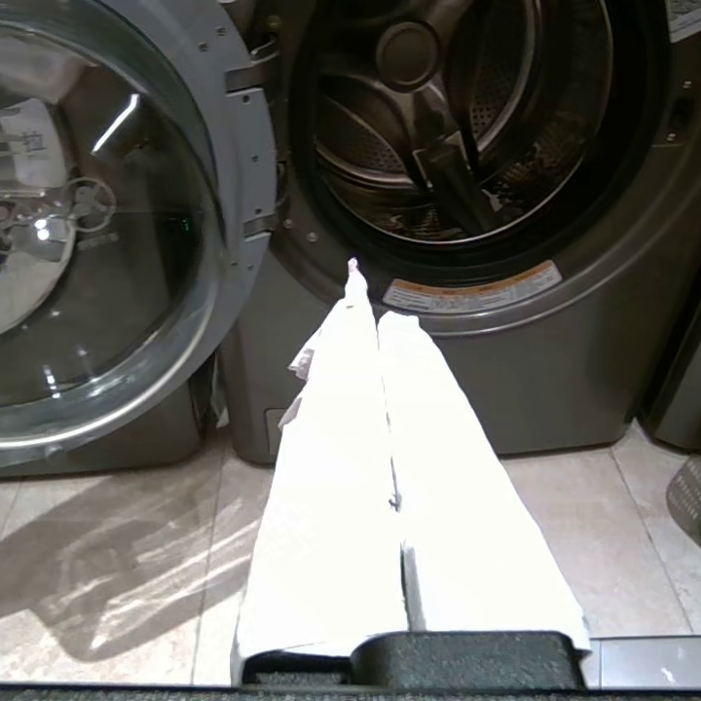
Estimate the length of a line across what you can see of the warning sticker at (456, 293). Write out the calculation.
Real span ≈ 24.5 cm
Endpoints: (385, 302), (561, 280)
Span in pixels = √((561 - 385)² + (302 - 280)²) = 177 px
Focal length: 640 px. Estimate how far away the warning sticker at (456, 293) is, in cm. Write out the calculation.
Distance from the camera = focal length × real span / span in pixels = 640 × 24.5 / 177 = 88.6 cm
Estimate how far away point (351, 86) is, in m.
1.185
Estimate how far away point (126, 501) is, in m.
1.049
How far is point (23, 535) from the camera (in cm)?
100.9
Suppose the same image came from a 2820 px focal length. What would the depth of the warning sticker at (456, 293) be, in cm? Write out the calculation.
Distance from the camera = focal length × real span / span in pixels = 2820 × 24.5 / 177 = 390.3 cm
